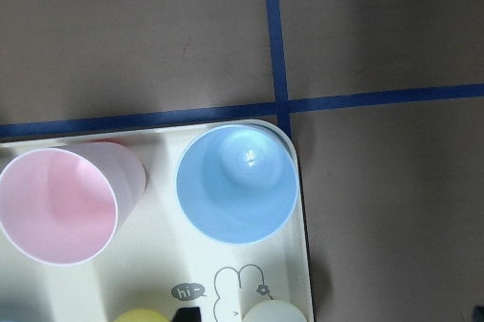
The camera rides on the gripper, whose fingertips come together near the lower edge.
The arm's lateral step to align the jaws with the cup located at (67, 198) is 19.3 cm to the left.
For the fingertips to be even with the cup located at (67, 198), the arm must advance 17.2 cm.
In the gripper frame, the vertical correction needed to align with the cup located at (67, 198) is 0.7 cm up.
